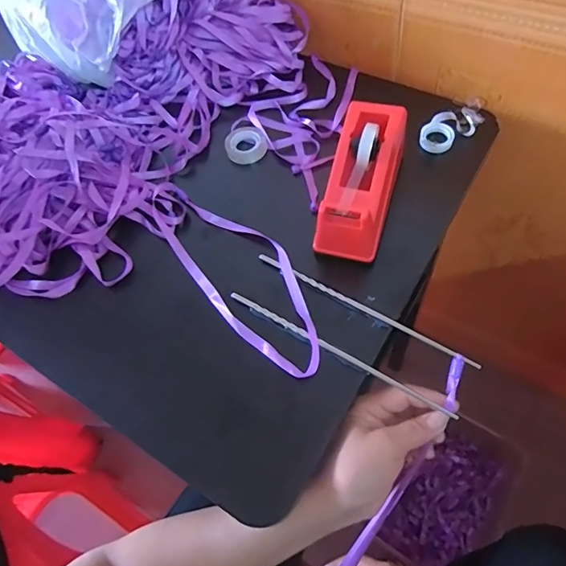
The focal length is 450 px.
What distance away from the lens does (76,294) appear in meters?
0.482

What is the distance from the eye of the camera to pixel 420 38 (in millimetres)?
532

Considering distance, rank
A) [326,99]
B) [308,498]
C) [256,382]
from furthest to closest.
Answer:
1. [326,99]
2. [256,382]
3. [308,498]

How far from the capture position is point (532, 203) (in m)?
0.622

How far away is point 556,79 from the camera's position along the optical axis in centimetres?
48.1

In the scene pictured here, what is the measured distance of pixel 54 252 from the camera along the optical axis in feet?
1.596

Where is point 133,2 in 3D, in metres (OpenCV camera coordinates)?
(-0.178, -0.336, 0.540)

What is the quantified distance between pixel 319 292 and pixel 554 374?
0.764m

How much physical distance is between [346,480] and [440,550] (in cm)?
71.0

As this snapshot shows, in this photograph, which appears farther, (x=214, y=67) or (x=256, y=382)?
(x=214, y=67)

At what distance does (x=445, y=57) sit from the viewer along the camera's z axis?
53.4 centimetres

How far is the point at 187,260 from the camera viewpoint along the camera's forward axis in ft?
1.527

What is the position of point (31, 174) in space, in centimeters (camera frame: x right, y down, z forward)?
(-27.7, -12.0, 50.6)

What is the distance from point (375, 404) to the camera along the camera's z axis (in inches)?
15.08

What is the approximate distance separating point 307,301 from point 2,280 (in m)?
0.313

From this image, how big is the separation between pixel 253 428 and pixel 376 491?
111 millimetres

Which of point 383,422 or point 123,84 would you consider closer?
point 383,422

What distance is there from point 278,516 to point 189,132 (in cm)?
43.0

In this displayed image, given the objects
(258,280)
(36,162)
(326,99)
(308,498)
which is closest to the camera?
(308,498)

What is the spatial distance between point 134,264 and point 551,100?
1.639 feet

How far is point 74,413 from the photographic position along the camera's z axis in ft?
4.607

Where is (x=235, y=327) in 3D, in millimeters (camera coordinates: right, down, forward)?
(-44, 41, 420)
